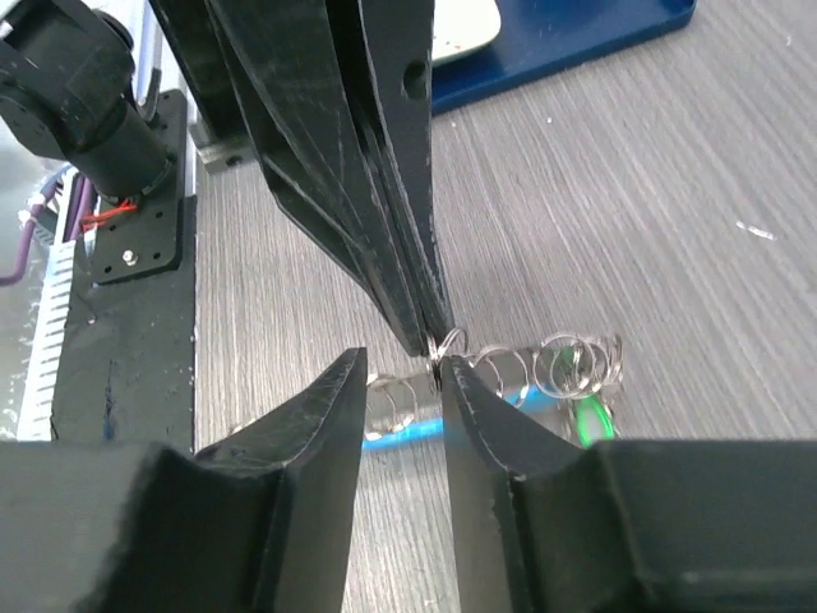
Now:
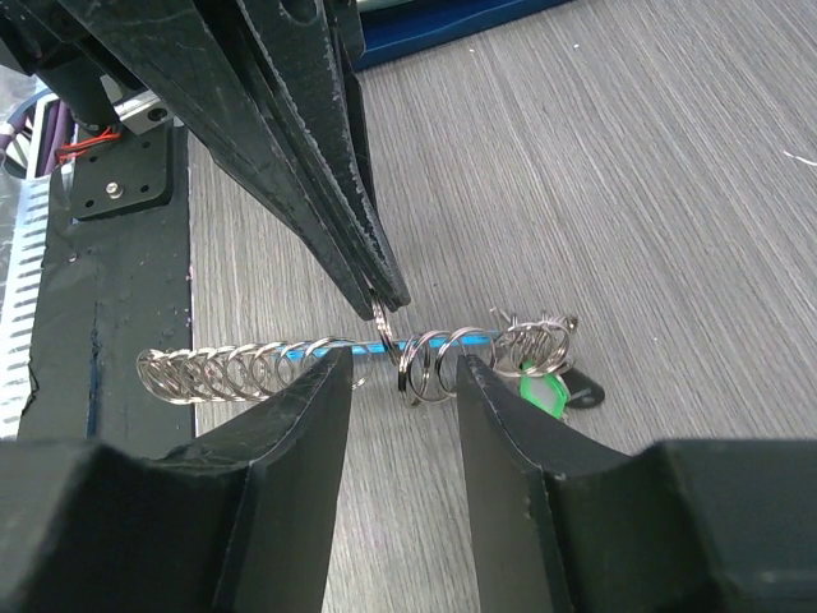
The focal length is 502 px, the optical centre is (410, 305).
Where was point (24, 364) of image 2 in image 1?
[47, 418]
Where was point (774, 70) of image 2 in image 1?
[730, 145]
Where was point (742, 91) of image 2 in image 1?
[700, 164]
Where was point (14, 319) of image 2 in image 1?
[40, 375]
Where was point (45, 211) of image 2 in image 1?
[69, 275]
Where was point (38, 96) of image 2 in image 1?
[67, 168]
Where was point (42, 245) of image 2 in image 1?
[66, 307]
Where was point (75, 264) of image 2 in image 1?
[94, 326]
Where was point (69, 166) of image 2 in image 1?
[92, 234]
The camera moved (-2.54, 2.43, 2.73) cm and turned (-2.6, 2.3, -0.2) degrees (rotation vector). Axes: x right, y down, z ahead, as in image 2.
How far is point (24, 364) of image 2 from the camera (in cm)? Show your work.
In image 1: (47, 418)
Lens distortion: small
Without the rotation = (47, 418) rotated by (2.6, -2.3, 0.2) degrees = (19, 396)
Disparity in y = 396 − 364 = 32 px
Pixels from centre = 396 − 305 = 91 px
Depth = (focal length × move down − pixels from centre × move ahead) / disparity = (502 × 2.43 − 91 × 2.73) / 32 = (1219.86 − 248.43) / 32 = 971.43 / 32 = 30.4 cm
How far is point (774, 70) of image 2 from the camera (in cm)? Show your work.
In image 1: (730, 145)
Lens distortion: small
Without the rotation = (730, 145) rotated by (2.6, -2.3, 0.2) degrees = (708, 125)
Disparity in x = 708 − 774 = -66 px
Pixels from centre = 708 − 410 = 298 px
Depth = (focal length × move right − pixels from centre × move ahead) / disparity = (502 × (-2.54) − 298 × 2.73) / (-66) = (-1275.08 − 813.54) / (-66) = -2088.62 / (-66) = 31.6 cm
